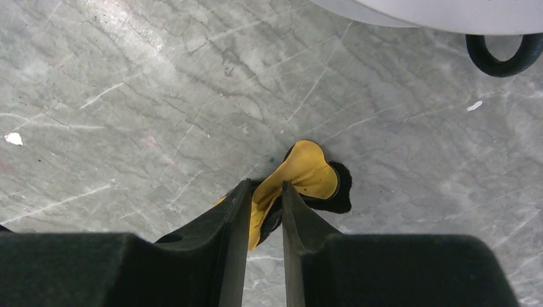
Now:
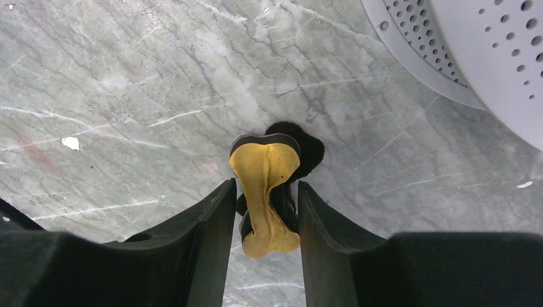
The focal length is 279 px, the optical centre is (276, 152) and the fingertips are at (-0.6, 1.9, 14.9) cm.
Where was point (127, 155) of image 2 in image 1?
[68, 142]
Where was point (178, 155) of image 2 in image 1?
[115, 133]
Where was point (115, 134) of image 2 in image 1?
[51, 122]
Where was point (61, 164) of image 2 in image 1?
[11, 162]
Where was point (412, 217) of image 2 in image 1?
[365, 162]
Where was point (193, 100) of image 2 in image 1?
[112, 74]
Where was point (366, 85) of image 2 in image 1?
[273, 25]
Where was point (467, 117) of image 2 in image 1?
[389, 40]
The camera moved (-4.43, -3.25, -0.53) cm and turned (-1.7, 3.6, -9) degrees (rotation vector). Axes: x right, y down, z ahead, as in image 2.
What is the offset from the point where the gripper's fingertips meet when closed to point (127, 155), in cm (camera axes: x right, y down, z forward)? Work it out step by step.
Match in image 1: (68, 142)
Lens distortion: small
Corrected for the turn = (68, 142) rotated by (1.7, -3.6, 9) degrees = (44, 97)
Parallax in x = 44 - 127 = -83 px
Pixels from centre = 44 - 276 = -232 px
Depth = (focal length * move right - pixels from centre * move ahead) / parallax = (279 * (-4.43) - (-232) * (-0.53)) / (-83) = (-1235.97 - 122.96) / (-83) = -1358.93 / (-83) = 16.4 cm
Right of the camera = (x - centre x) * depth / focal length = (127 - 276) * 16.4 / 279 = -8.8 cm
Down from the camera = (y - centre y) * depth / focal length = (155 - 152) * 16.4 / 279 = 0.2 cm
Offset = (right, down, depth) - fingertips = (-8.8, 0.2, 16.4) - (-0.6, 1.9, 14.9) = (-8.2, -1.7, 1.5) cm
Between the fingers? no
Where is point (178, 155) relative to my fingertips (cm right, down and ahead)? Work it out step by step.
Match in image 1: (115, 133)
Lens distortion: small
Corrected for the turn = (115, 133) rotated by (1.7, -3.6, 9) degrees = (96, 96)
Parallax in x = 96 - 178 = -82 px
Pixels from centre = 96 - 276 = -180 px
Depth = (focal length * move right - pixels from centre * move ahead) / parallax = (279 * (-4.43) - (-180) * (-0.53)) / (-82) = (-1235.97 - 95.4) / (-82) = -1331.37 / (-82) = 16.2 cm
Right of the camera = (x - centre x) * depth / focal length = (178 - 276) * 16.2 / 279 = -5.7 cm
Down from the camera = (y - centre y) * depth / focal length = (155 - 152) * 16.2 / 279 = 0.2 cm
Offset = (right, down, depth) - fingertips = (-5.7, 0.2, 16.2) - (-0.6, 1.9, 14.9) = (-5.1, -1.7, 1.3) cm
Between the fingers? no
